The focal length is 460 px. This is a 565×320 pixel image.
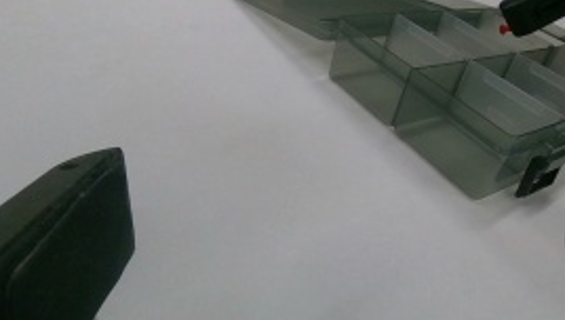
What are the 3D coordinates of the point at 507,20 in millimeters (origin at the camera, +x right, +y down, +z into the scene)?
(148, -93, 290)

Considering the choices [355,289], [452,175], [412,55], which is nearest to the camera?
[355,289]

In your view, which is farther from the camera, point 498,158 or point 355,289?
point 498,158

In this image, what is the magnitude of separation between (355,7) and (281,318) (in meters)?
0.313

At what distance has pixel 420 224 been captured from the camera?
20.3 centimetres

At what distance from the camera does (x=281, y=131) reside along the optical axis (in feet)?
0.785

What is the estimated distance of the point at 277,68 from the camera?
0.956ft

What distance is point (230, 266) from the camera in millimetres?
170

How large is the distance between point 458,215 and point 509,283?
0.123 feet

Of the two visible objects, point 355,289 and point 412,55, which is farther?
point 412,55

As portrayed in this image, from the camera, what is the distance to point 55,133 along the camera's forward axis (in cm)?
20.9

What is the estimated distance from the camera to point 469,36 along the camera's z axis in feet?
0.994

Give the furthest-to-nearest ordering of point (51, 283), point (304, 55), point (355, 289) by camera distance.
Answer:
point (304, 55)
point (355, 289)
point (51, 283)

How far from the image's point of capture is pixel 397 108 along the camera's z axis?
246 mm

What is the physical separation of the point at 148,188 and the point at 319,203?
0.238 ft

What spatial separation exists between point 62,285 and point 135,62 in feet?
0.721

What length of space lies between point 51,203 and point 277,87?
213mm

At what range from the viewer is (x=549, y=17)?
0.279m

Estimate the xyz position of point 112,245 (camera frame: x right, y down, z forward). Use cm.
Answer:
(-2.9, 1.5, 8.1)

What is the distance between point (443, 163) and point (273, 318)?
0.413 ft

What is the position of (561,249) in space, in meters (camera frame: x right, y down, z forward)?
(0.128, 0.041, 0.205)

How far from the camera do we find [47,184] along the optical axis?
0.074 meters

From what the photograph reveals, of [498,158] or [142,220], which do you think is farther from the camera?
[498,158]
